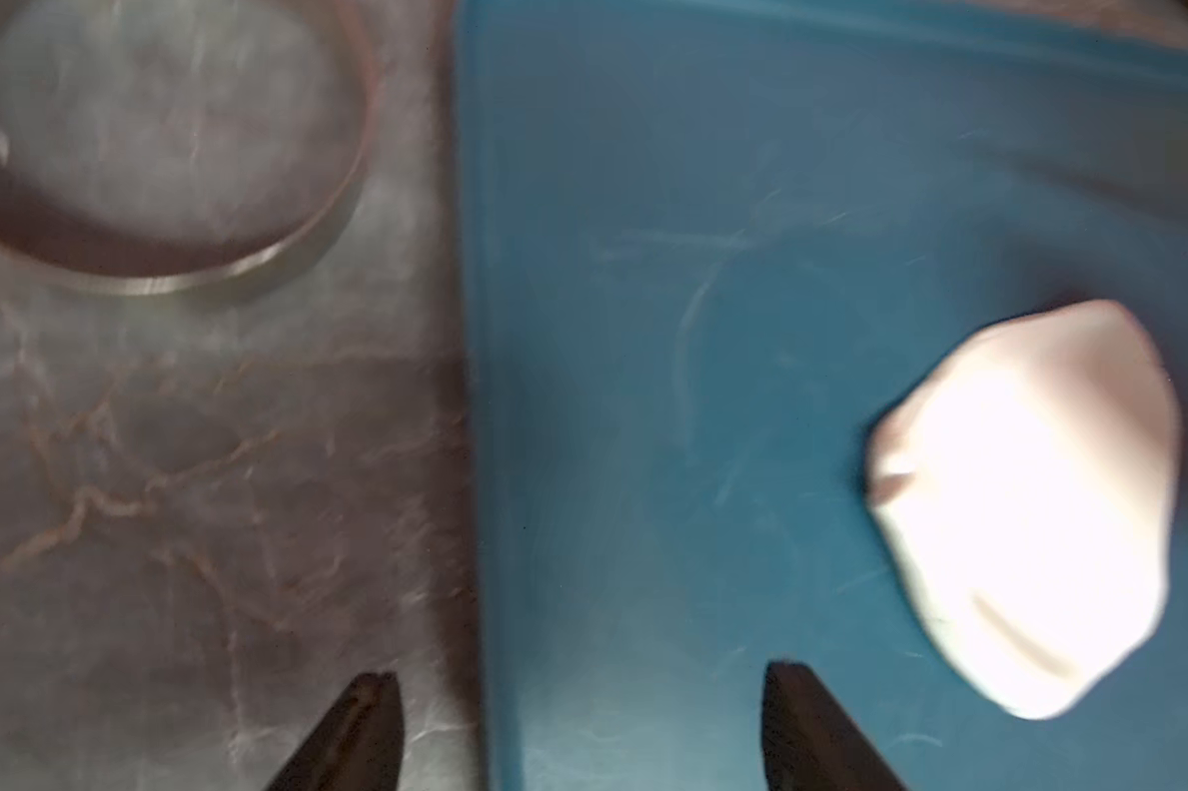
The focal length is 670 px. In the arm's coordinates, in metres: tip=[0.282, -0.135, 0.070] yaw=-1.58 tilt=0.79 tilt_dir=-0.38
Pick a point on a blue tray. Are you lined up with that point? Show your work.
Blue tray: pixel (668, 141)
Spot straight below the gripper: (493, 631)
Gap right in the picture ≈ 0.047 m
Gap up in the picture ≈ 0.118 m
Picture right, in the arm's axes = (cos(yaw), sin(yaw)) = (cos(-1.58), sin(-1.58)) = (-0.009, -1.000)
Picture up, in the arm's axes = (-sin(yaw), cos(yaw)) = (1.000, -0.009)
Move = gap right × picture right + gap up × picture up = 0.047 × (-0.009, -1.000) + 0.118 × (1.000, -0.009) = (0.118, -0.048) m
New position = tip + move = (0.282, -0.135) + (0.118, -0.048) = (0.400, -0.183) m
Length of the move = √(0.118² + (-0.048)²) = 0.127 m
Lined up (within 0.02 m)? 0.127 ≥ 0.02, so no
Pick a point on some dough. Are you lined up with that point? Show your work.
Dough: pixel (1033, 502)
Spot straight below the gripper: (493, 631)
Gap right in the picture ≈ 0.161 m
Gap up in the picture ≈ 0.025 m
Picture right, in the arm's axes = (cos(yaw), sin(yaw)) = (cos(-1.58), sin(-1.58)) = (-0.009, -1.000)
Picture up, in the arm's axes = (-sin(yaw), cos(yaw)) = (1.000, -0.009)
Move = gap right × picture right + gap up × picture up = 0.161 × (-0.009, -1.000) + 0.025 × (1.000, -0.009) = (0.024, -0.161) m
New position = tip + move = (0.282, -0.135) + (0.024, -0.161) = (0.306, -0.296) m
Length of the move = √(0.024² + (-0.161)²) = 0.163 m
Lined up (within 0.02 m)? 0.163 ≥ 0.02, so no
